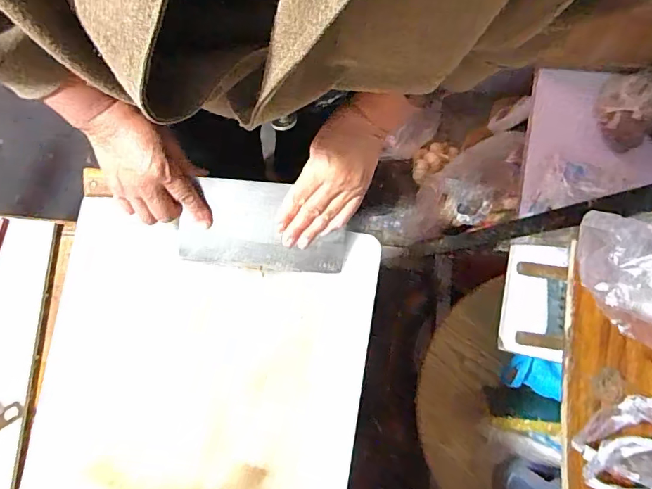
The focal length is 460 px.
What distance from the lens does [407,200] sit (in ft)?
4.207

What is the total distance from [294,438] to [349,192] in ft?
0.909

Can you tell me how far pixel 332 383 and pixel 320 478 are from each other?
9.7 cm

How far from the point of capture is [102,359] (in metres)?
0.522

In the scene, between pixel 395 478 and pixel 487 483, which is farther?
pixel 395 478

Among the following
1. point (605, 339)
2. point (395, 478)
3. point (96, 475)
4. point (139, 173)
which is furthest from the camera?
point (395, 478)

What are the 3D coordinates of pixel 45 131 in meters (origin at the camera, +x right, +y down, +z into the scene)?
(-0.831, -0.332, 1.266)

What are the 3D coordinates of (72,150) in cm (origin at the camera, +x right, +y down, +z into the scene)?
(-74.8, -27.8, 127.4)

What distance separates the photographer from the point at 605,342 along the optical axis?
717 millimetres

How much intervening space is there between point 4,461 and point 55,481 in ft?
0.199

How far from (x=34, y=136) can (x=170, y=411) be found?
3.657 feet

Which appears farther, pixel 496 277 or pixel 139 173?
pixel 496 277

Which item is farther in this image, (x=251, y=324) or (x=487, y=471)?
(x=487, y=471)

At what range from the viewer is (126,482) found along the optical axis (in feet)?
1.675

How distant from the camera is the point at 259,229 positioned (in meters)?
0.521

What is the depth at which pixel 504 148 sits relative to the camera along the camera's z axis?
1132mm

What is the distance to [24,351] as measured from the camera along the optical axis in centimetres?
50.3

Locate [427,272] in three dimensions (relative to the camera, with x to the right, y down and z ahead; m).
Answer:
(0.244, 0.066, 1.183)

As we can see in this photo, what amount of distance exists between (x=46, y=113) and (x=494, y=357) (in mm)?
1343

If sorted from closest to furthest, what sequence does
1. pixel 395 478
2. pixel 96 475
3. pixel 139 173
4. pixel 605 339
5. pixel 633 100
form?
pixel 139 173
pixel 96 475
pixel 605 339
pixel 633 100
pixel 395 478

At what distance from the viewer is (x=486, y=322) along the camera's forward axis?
1002 millimetres

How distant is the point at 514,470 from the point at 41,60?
99.4 cm

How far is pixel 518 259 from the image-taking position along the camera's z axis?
2.605 feet
